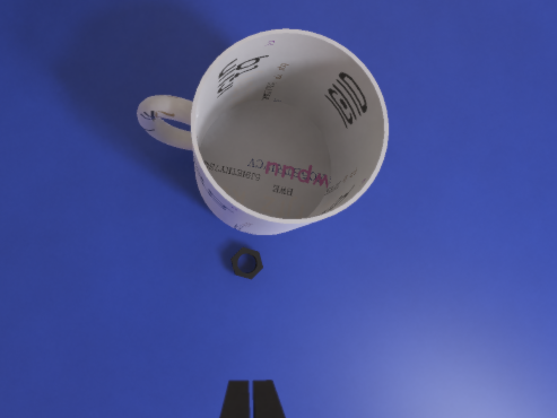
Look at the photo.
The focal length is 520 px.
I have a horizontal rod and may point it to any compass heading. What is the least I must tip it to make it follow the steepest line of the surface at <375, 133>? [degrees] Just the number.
90
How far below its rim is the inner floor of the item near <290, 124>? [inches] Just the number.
3.5
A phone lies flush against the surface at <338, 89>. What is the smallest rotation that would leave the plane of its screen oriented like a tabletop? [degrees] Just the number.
90
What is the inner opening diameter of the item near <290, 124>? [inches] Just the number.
3.1
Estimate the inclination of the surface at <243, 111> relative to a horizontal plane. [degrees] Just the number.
1
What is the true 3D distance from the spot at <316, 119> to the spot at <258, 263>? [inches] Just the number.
3.5
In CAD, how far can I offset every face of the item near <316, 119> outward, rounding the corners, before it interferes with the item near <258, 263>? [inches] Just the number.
0.3
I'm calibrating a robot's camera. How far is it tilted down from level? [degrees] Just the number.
80
